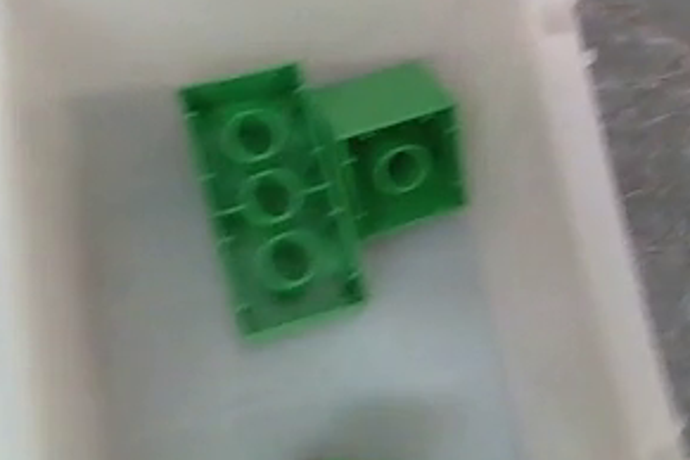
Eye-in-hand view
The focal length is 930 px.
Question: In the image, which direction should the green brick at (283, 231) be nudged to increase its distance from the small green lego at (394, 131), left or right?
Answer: left

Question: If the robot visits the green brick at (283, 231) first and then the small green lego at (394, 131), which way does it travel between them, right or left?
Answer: right

